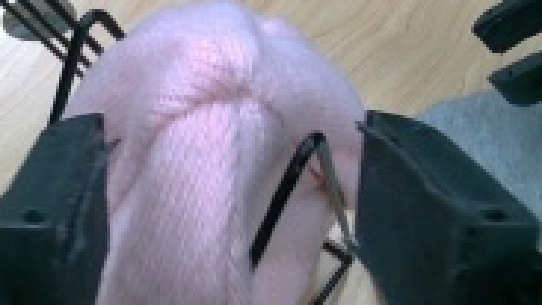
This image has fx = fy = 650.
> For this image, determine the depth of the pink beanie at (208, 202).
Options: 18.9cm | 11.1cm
11.1cm
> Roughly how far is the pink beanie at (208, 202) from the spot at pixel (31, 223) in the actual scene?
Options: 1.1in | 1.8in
1.8in
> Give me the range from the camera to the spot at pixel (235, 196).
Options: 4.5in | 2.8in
4.5in
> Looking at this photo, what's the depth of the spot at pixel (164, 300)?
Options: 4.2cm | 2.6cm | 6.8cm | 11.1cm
11.1cm
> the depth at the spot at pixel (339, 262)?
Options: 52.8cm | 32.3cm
32.3cm
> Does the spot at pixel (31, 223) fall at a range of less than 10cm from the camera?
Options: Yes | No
Yes
